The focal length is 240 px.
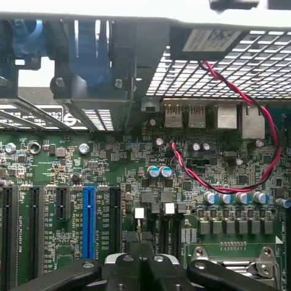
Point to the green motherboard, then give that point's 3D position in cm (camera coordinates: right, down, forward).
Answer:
(115, 182), at (-2.5, 3.0, 19.2)

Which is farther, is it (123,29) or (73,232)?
(73,232)

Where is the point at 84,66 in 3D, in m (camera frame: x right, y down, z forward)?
(-0.019, -0.024, 0.073)

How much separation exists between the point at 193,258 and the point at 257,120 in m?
0.12

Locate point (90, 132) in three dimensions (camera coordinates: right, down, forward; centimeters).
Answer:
(-4.5, -1.1, 19.3)

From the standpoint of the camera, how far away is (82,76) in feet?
0.25

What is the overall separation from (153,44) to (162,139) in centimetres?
10.5

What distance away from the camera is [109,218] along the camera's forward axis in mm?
185

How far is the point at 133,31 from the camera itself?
3.01 inches

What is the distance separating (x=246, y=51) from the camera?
94mm

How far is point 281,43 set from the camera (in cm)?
8.9

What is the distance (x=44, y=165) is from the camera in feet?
0.61

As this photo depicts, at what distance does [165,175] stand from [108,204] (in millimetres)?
51

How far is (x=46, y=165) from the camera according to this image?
187mm

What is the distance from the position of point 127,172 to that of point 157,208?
3.9cm

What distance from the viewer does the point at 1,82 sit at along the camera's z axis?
80mm

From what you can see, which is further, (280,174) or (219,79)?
(280,174)

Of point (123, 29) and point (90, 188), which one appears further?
point (90, 188)
